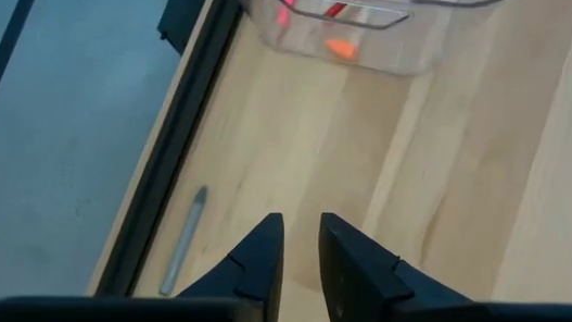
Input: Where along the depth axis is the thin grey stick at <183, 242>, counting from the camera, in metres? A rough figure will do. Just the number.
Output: 0.26
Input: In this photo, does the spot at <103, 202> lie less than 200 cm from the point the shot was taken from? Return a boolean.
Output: true
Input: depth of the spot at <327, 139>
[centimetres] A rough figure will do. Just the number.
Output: 27
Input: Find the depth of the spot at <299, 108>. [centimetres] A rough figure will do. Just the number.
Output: 28
